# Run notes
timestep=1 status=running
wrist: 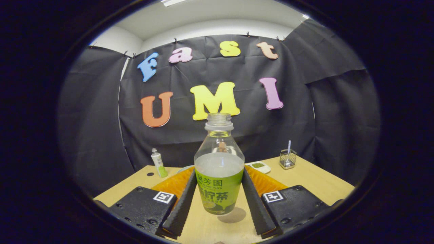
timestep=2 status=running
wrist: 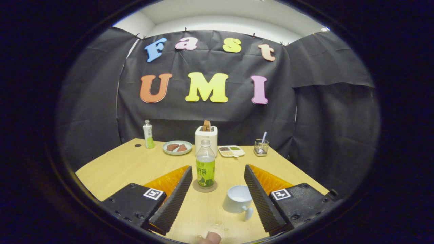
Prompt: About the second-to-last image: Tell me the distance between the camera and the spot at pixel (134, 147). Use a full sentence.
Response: From the lens, the spot at pixel (134, 147) is about 72.7 cm away.

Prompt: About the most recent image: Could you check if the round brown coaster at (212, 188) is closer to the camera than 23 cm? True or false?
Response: false

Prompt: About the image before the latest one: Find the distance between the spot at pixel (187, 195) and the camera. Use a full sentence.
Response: Measured from the camera, the spot at pixel (187, 195) is 8.0 cm away.

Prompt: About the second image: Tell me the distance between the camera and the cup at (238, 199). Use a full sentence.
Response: The cup at (238, 199) lies at roughly 19.9 cm from the camera.

